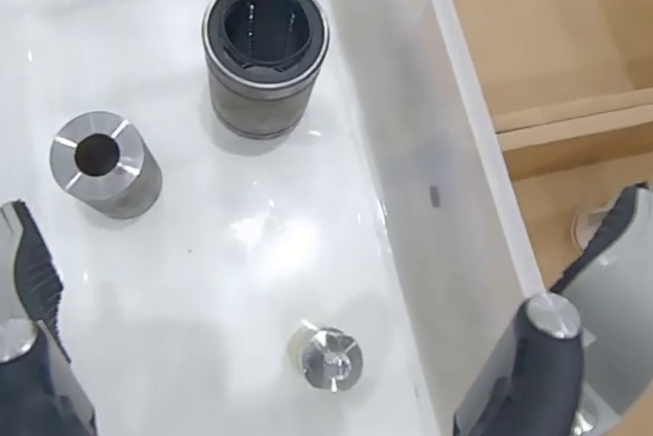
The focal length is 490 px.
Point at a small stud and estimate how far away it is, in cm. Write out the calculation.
Location: (328, 356)
Opposite edges: (318, 389), (332, 327)
Size in the image = √((332 - 318)² + (389 - 327)²) = 64 px
Real size ≈ 2.5 cm
Depth = focal length · real size / size in the image = 490 · 2.5 / 64 = 19.1 cm
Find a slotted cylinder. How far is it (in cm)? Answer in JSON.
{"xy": [106, 166], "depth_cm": 21.0}
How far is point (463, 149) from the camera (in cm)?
17.8
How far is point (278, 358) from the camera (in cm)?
23.8
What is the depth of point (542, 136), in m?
0.202
